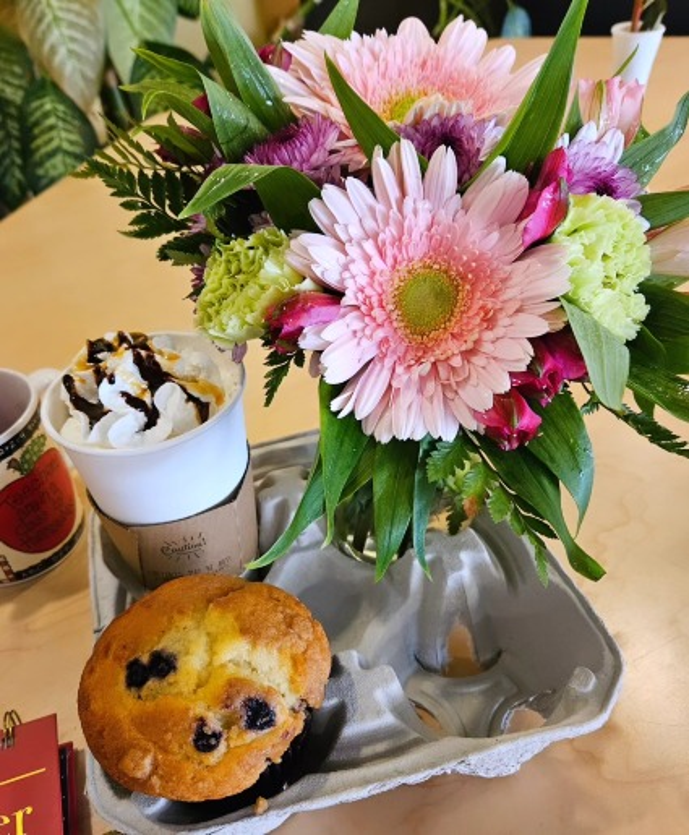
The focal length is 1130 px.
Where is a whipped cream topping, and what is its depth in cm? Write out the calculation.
Pixel: (140, 391)
Edge pixels: (65, 402), (226, 378)
Apparent span = sqrt((226 - 65)**2 + (402 - 378)**2) = 163 px
Real span ~ 7.0 cm
Depth = focal length * real span / apparent span = 1130 * 7.0 / 163 = 48.5 cm
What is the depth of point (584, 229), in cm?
38.9
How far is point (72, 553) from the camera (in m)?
0.61
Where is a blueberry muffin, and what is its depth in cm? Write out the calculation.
Pixel: (201, 688)
Edge pixels: (91, 749), (318, 623)
Apparent span = sqrt((318 - 91)**2 + (749 - 623)**2) = 260 px
Real span ~ 10.4 cm
Depth = focal length * real span / apparent span = 1130 * 10.4 / 260 = 45.2 cm
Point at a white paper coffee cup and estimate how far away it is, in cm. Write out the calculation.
Pixel: (167, 461)
Edge pixels: (83, 480), (245, 430)
Apparent span = sqrt((245 - 83)**2 + (480 - 430)**2) = 170 px
Real span ~ 7.3 cm
Depth = focal length * real span / apparent span = 1130 * 7.3 / 170 = 48.5 cm
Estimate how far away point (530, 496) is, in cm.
43.2
